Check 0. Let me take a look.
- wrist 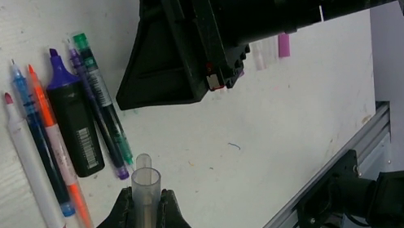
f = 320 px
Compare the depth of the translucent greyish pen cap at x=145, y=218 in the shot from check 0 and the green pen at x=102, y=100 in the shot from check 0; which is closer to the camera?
the translucent greyish pen cap
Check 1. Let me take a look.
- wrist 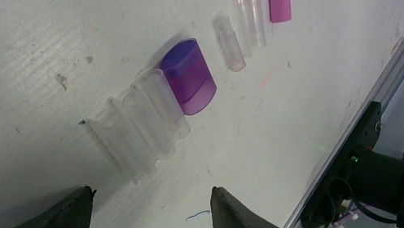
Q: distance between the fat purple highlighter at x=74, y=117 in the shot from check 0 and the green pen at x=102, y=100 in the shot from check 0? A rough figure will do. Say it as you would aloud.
three centimetres
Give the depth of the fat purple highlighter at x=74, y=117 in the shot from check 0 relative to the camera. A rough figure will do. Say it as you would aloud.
twenty-four centimetres
